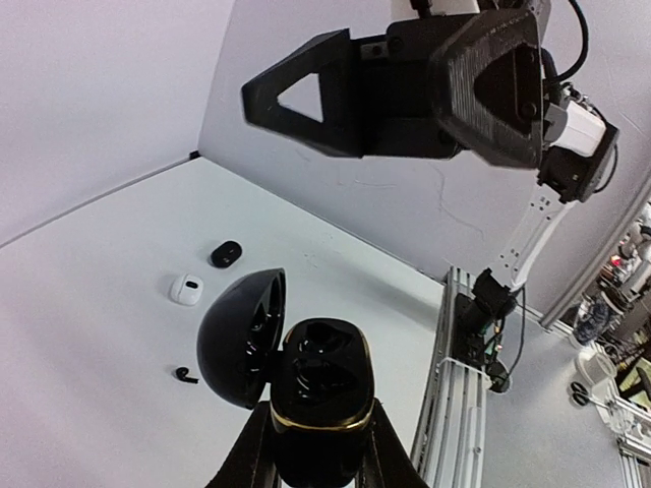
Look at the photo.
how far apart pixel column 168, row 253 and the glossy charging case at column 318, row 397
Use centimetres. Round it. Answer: Looks like 55 centimetres.
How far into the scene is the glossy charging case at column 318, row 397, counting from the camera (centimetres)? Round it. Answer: Looks like 7 centimetres.
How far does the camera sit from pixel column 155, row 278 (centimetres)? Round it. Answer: Its depth is about 51 centimetres.
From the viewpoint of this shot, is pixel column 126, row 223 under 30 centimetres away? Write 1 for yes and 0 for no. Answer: 0
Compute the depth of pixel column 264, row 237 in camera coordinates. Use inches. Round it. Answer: The camera is 27 inches from pixel column 264, row 237.
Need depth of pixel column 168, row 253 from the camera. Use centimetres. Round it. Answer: Maybe 56 centimetres.
